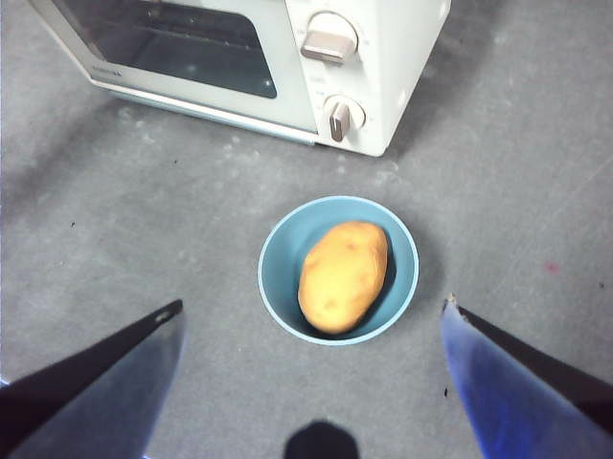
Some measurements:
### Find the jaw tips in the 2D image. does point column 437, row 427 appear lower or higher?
lower

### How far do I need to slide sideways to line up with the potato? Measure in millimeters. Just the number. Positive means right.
24

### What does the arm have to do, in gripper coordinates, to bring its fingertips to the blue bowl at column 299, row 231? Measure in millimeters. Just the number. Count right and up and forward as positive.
(-12, -62, 222)

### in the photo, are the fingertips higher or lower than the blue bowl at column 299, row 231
lower

